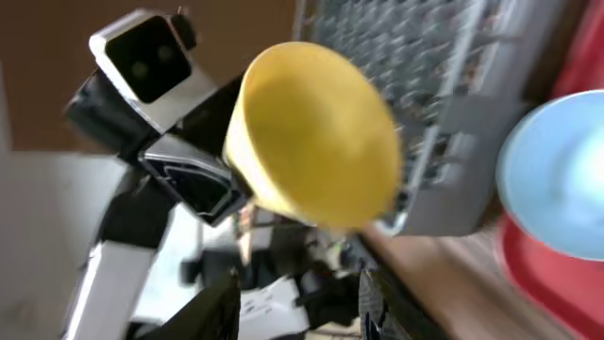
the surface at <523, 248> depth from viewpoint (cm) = 30
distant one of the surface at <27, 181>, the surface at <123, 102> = surface at <27, 181>
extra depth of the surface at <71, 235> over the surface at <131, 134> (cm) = 217
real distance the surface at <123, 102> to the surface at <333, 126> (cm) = 19
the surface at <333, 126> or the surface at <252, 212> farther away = surface at <252, 212>
